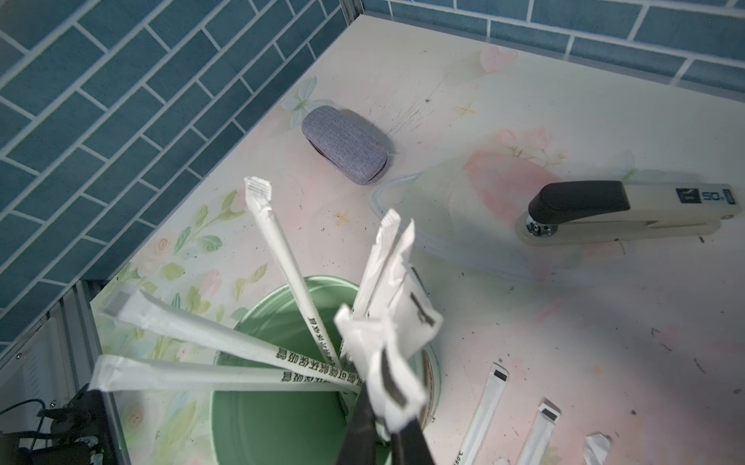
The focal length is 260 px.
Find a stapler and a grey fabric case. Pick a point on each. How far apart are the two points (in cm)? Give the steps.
Stapler: at (629, 210), depth ~ 21.1 cm
Grey fabric case: at (345, 146), depth ~ 35.0 cm
Difference across the image ~ 26.3 cm
Depth difference = 35.0 - 21.1 = 13.9 cm
Total distance = sqrt(difference across the image**2 + depth difference**2) = sqrt(26.3**2 + 13.9**2) = 29.7 cm
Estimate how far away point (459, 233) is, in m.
0.296
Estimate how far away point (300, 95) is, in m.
0.486
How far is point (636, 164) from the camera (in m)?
0.269
